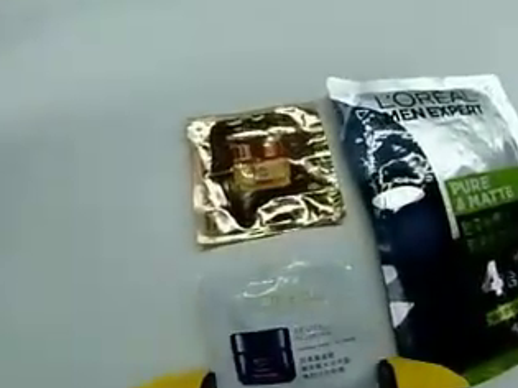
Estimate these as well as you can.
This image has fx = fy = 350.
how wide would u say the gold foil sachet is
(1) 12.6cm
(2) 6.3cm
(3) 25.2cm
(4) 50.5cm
(2) 6.3cm
